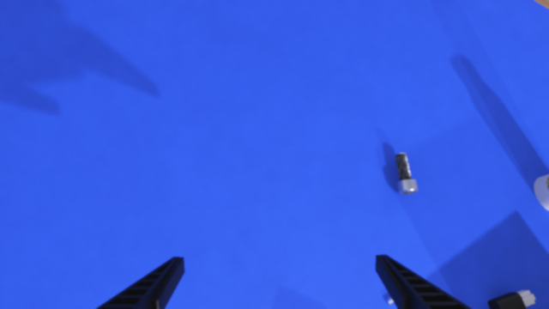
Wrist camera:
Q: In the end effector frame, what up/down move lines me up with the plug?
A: 10.7 cm down in the wrist view.
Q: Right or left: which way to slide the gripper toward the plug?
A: It's right for the plug.
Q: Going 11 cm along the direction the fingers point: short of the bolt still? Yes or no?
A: Yes.
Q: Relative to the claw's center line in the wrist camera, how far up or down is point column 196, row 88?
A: Approximately 8.4 cm up.
